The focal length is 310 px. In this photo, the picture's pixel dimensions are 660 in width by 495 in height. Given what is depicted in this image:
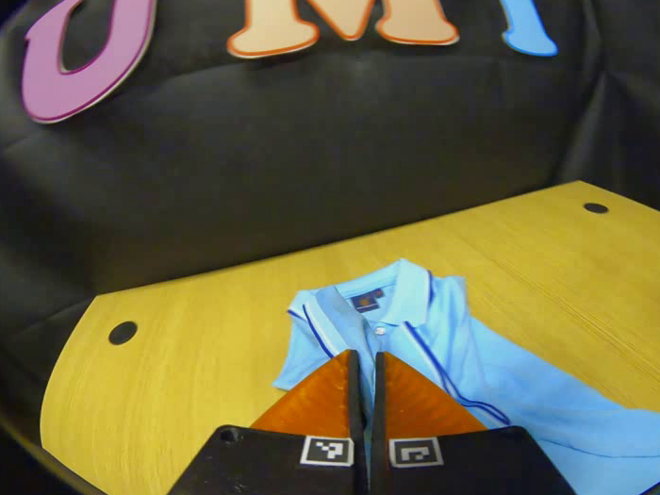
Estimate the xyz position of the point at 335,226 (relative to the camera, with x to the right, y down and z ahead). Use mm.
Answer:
(7, -35, 444)

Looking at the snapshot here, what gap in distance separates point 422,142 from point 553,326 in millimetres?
326

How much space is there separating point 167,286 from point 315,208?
0.262 meters

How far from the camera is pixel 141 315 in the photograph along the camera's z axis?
35.1 cm

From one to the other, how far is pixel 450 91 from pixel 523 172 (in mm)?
232

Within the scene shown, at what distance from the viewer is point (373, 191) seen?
16.76 inches

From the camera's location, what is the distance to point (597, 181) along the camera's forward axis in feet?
1.464

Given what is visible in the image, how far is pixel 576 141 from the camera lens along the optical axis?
16.20 inches

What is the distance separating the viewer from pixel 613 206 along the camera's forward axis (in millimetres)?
373

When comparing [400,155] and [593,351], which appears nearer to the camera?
[593,351]

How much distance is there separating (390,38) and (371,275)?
0.362 metres

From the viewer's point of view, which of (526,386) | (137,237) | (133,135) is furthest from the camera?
(137,237)

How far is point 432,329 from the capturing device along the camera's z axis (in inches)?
9.86

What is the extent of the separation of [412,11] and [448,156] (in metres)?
0.265

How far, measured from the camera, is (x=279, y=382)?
0.235m

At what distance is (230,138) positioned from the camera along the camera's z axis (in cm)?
34.7

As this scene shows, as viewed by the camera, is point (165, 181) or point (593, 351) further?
point (165, 181)

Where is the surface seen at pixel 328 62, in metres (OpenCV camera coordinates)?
(-0.011, -0.265, 0.317)

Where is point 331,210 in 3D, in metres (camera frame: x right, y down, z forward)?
(0.001, -0.059, 0.428)

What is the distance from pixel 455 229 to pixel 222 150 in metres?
0.355

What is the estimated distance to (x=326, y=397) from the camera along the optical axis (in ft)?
0.340

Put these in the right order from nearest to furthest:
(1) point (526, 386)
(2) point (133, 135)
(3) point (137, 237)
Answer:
(1) point (526, 386) < (2) point (133, 135) < (3) point (137, 237)
